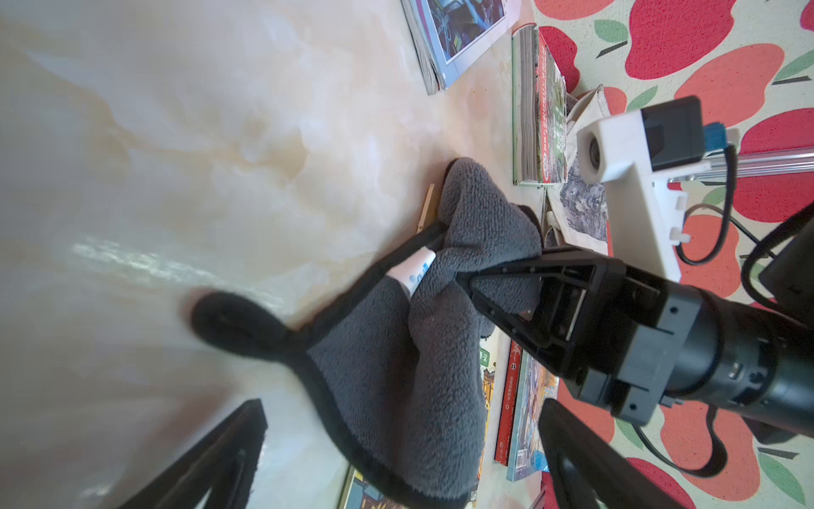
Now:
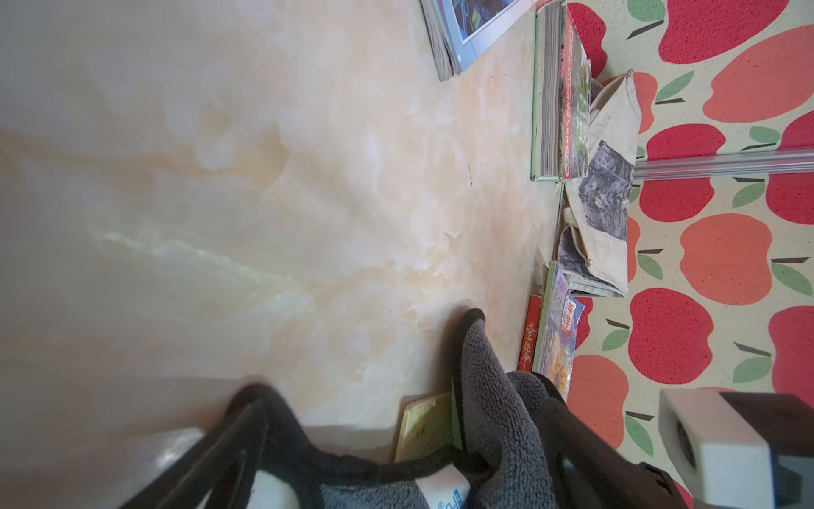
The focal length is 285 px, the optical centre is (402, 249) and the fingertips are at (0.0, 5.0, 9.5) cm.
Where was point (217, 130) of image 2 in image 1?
[256, 132]
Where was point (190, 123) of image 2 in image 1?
[237, 125]
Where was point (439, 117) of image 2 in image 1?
[428, 126]
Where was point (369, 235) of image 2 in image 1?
[371, 223]
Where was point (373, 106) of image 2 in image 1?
[373, 115]
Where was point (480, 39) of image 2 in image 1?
[462, 59]
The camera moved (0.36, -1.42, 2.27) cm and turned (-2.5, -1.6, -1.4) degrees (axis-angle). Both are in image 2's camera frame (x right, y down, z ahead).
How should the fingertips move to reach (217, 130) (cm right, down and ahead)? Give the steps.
In image 1: (256, 132)
Lens distortion: small
Corrected for the turn = (256, 132) rotated by (2.5, 1.6, 1.4) degrees = (266, 115)
Parallax in x = 266 - 217 = 49 px
Pixels from centre = 266 - 402 = -136 px
Depth = (focal length * move right - pixels from centre * move ahead) / parallax = (285 * 0.36 - (-136) * 2.27) / 49 = (102.6 - (-308.72)) / 49 = 411.32 / 49 = 8.4 cm
Right of the camera: about -5.5 cm
Down from the camera: about -3.3 cm
Offset = (right, down, depth) - fingertips = (-5.5, -3.3, 8.4) - (0.0, 5.0, 9.5) = (-5.5, -8.3, -1.1) cm
Is that point where the fingertips would close? no
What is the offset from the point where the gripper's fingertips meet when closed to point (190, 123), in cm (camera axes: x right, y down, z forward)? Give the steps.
In image 1: (237, 125)
Lens distortion: small
Corrected for the turn = (237, 125) rotated by (2.5, 1.6, 1.4) degrees = (247, 108)
Parallax in x = 247 - 190 = 57 px
Pixels from centre = 247 - 402 = -155 px
Depth = (focal length * move right - pixels from centre * move ahead) / parallax = (285 * 0.36 - (-155) * 2.27) / 57 = (102.6 - (-351.85)) / 57 = 454.45 / 57 = 8.0 cm
Right of the camera: about -5.9 cm
Down from the camera: about -3.3 cm
Offset = (right, down, depth) - fingertips = (-5.9, -3.3, 8.0) - (0.0, 5.0, 9.5) = (-5.9, -8.3, -1.5) cm
Is that point where the fingertips would close? no
